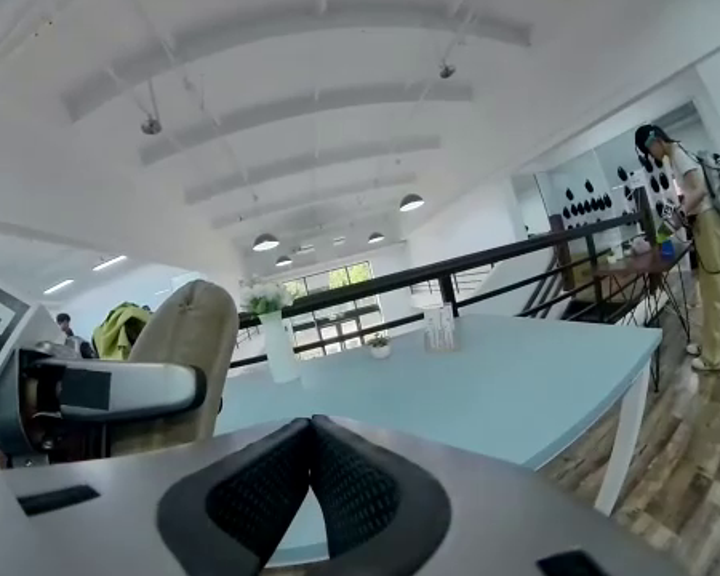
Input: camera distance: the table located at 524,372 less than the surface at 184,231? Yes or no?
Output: Yes.
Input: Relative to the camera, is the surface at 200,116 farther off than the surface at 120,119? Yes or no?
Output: Yes.
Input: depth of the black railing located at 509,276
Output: 3.09 m.
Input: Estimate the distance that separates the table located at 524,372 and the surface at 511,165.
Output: 4.37 m.
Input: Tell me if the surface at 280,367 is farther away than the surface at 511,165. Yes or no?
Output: No.
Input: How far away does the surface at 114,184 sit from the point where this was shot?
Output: 2.06 m.
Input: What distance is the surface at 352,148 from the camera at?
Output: 4.27 m.
